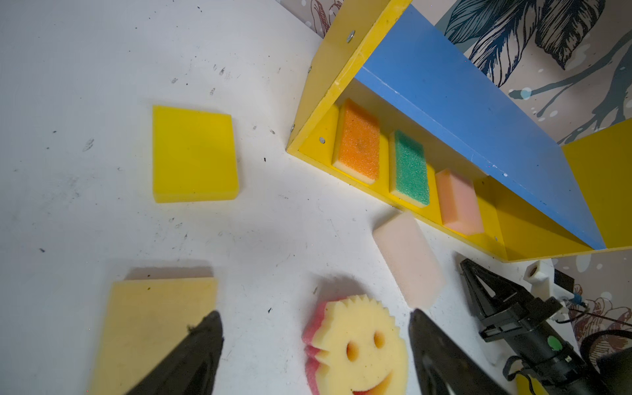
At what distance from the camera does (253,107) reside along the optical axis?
296mm

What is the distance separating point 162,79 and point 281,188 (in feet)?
0.57

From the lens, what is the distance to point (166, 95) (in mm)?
245

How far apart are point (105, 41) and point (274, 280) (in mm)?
294

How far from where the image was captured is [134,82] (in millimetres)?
233

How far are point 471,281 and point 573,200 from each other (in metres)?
0.21

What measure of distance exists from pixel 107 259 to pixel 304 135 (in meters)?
0.21

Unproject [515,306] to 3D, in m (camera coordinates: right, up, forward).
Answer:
(0.262, -0.139, 0.288)

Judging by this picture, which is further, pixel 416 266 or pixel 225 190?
pixel 416 266

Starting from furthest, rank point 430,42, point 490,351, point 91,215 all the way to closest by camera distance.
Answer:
point 490,351 > point 430,42 > point 91,215

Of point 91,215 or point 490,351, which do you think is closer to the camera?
point 91,215

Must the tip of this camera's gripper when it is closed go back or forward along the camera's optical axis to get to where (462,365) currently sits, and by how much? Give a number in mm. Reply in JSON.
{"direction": "back", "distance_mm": 29}

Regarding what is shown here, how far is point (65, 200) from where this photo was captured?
175mm

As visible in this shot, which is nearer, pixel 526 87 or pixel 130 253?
pixel 130 253

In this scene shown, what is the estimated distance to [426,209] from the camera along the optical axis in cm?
38.3

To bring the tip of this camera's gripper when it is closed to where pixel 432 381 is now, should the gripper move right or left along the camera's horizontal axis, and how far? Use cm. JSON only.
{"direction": "right", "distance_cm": 4.3}

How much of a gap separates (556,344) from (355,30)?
42.2 cm

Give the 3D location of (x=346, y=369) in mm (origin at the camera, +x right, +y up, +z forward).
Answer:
(28, -147, 198)

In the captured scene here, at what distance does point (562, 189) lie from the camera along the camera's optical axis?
13.66 inches

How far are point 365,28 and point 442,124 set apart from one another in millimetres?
114

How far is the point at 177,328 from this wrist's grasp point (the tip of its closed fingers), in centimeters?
13.1

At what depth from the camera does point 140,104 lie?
0.23m

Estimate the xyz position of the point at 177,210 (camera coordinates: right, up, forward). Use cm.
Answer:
(-13.0, -1.6, 21.1)

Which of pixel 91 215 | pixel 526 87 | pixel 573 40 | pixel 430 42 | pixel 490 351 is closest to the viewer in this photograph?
pixel 91 215

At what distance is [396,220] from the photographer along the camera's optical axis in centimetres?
31.8

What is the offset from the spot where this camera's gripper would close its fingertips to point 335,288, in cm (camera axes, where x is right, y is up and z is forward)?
(2.5, -5.5, 16.8)

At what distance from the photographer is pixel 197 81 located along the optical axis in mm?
270
